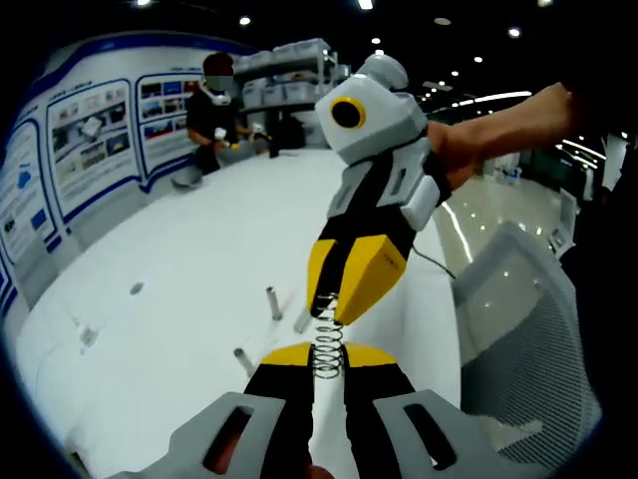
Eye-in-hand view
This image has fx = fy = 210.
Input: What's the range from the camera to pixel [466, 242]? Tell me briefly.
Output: In camera coordinates, pixel [466, 242] has a depth of 187.6 centimetres.
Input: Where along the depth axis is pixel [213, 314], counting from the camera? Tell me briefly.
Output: Pixel [213, 314] is at a depth of 28.9 centimetres.
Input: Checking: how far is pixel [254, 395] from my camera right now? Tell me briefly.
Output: Pixel [254, 395] appears at a camera distance of 5.6 centimetres.
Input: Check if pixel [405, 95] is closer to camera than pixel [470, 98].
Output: yes
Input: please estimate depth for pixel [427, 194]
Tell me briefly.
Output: Pixel [427, 194] lies at roughly 11.0 centimetres from the camera.
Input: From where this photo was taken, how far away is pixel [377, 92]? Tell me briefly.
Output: The distance from the camera to pixel [377, 92] is 11.3 centimetres.
